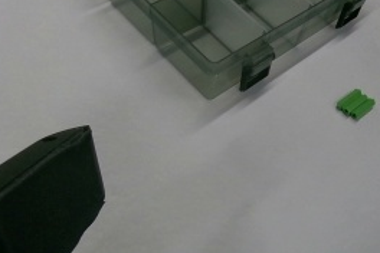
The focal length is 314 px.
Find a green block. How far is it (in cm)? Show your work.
Pixel: (356, 104)
Edges: (344, 96), (367, 111)
Apparent size = √((367 − 344)² + (111 − 96)²) = 27 px
Actual size ≈ 2.1 cm
Depth = focal length × actual size / apparent size = 314 × 2.1 / 27 = 24.4 cm
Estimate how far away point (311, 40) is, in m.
0.269
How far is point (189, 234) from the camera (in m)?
0.183
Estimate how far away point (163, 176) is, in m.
0.197
